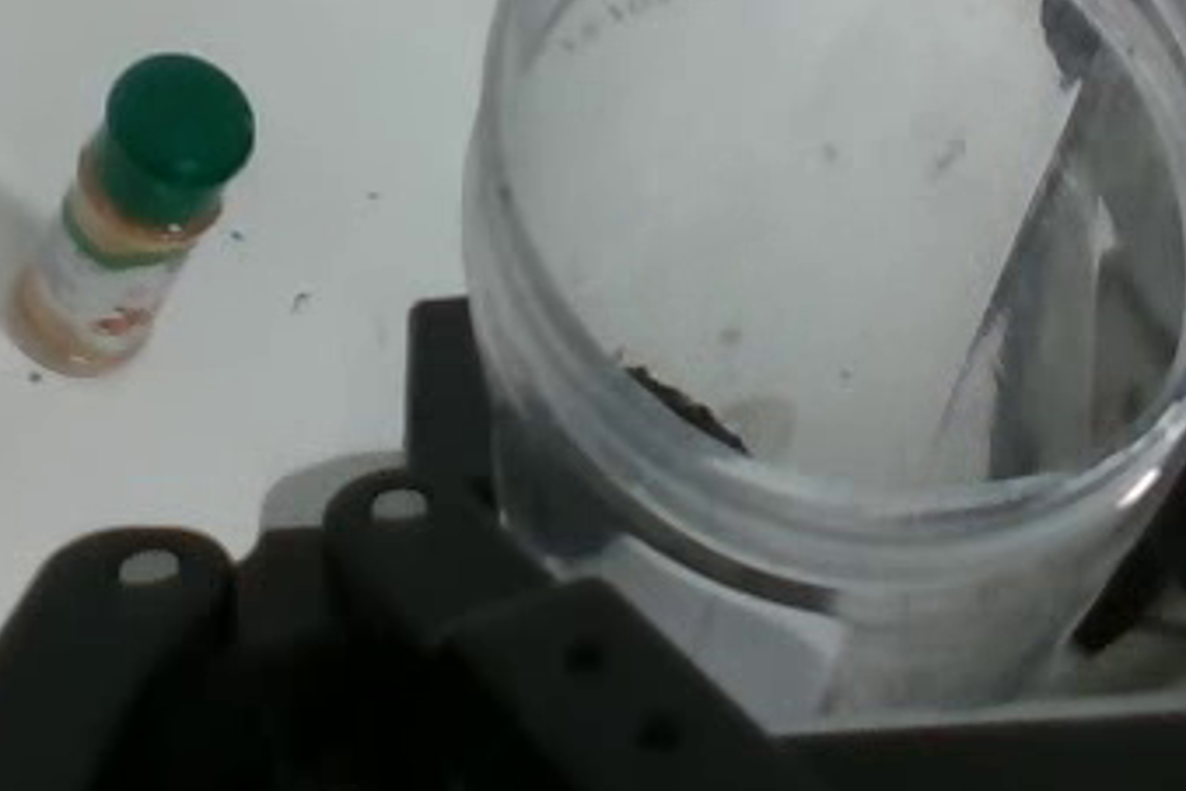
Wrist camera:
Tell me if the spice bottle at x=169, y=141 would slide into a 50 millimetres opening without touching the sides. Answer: Yes
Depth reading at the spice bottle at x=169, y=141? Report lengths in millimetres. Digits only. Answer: 496
